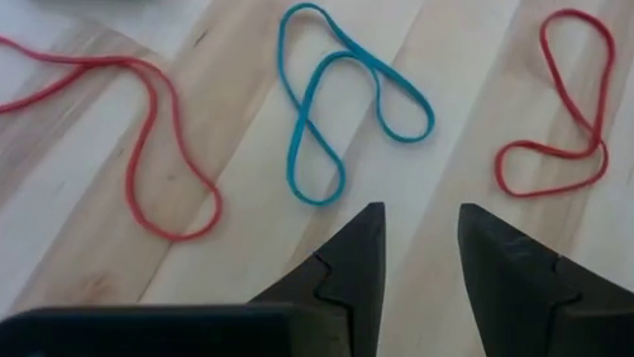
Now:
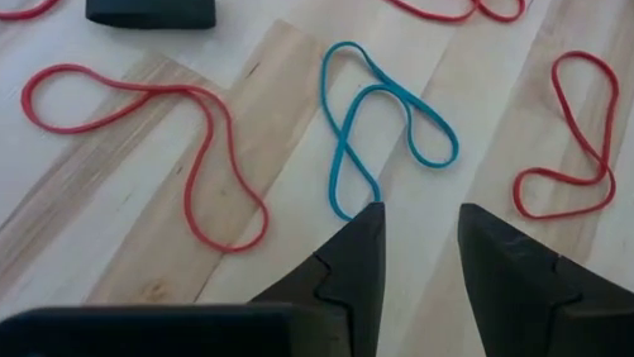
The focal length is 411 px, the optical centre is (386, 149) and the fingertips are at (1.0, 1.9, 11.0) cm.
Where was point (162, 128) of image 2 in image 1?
[99, 105]
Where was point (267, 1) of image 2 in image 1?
out of view
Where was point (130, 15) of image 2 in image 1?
out of view
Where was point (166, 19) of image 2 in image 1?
out of view
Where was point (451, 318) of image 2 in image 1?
[429, 303]
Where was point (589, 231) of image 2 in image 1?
[578, 208]
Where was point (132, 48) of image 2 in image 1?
[59, 15]
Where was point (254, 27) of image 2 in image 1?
out of view
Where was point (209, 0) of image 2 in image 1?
out of view
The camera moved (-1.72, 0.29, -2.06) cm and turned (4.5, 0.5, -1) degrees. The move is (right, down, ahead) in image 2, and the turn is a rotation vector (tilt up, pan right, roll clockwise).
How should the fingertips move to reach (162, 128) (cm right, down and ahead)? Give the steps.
In image 1: (99, 105)
Lens distortion: small
Corrected for the turn = (99, 105) rotated by (-4.5, -0.5, 1) degrees = (96, 132)
Parallax in x = 96 − 162 = -66 px
Pixels from centre = 96 − 386 = -290 px
Depth = (focal length × move right − pixels from centre × move ahead) / parallax = (411 × (-1.72) − (-290) × (-2.06)) / (-66) = (-706.92 − 597.4) / (-66) = -1304.32 / (-66) = 19.8 cm
Right of the camera ≈ -11.0 cm
Down from the camera ≈ -1.0 cm
Offset = (right, down, depth) − fingertips = (-11.0, -1.0, 19.8) − (1.0, 1.9, 11.0) = (-12.0, -2.9, 8.8) cm
Between the fingers? no
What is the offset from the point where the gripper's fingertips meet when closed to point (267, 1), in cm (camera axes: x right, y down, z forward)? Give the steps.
In image 1: out of view, so can't triangulate
Estimated depth ≈ 21.8 cm
Right of the camera = (x − centre x) × depth / focal length = (267 − 386) × 21.8 / 411 = -6.3 cm
Down from the camera = (y − centre y) × depth / focal length = (1 − 149) × 21.8 / 411 = -7.9 cm
Offset = (right, down, depth) − fingertips = (-6.3, -7.9, 21.8) − (1.0, 1.9, 11.0) = (-7.3, -9.8, 10.8) cm
Between the fingers? no
